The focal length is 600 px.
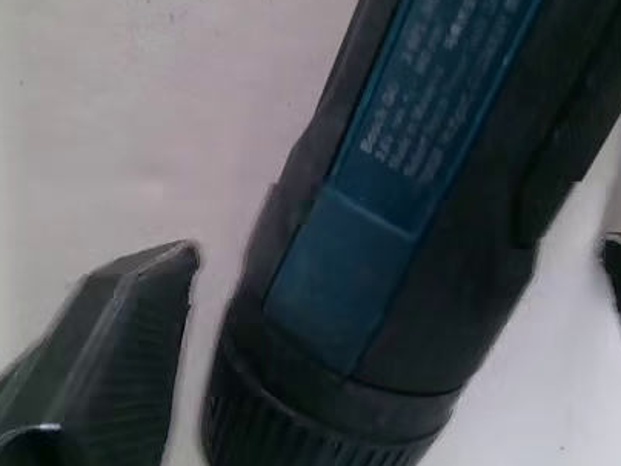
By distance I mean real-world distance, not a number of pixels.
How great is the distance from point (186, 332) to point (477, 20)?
0.254 feet

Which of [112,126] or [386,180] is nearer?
[386,180]

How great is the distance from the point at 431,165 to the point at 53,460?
51mm

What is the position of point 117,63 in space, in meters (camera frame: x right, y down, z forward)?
(-0.032, -0.028, 0.101)

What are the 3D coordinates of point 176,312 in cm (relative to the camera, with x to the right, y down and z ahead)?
(-2.1, 1.3, 9.7)

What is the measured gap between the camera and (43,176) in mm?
111

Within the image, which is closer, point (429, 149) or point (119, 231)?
point (429, 149)

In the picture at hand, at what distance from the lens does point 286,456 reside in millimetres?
87

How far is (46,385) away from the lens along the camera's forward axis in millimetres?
65

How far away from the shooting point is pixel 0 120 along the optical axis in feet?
0.352

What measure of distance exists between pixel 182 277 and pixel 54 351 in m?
0.031

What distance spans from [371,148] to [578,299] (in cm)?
5.1

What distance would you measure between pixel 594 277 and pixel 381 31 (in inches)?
2.30

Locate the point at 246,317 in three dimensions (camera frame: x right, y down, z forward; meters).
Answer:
(-0.009, 0.013, 0.091)

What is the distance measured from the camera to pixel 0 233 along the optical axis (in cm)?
11.5

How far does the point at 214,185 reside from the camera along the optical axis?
0.344ft

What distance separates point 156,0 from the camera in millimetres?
96

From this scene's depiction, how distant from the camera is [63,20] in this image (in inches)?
3.90

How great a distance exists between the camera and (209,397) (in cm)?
9.6

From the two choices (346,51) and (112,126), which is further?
(112,126)

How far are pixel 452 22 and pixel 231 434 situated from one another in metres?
0.066
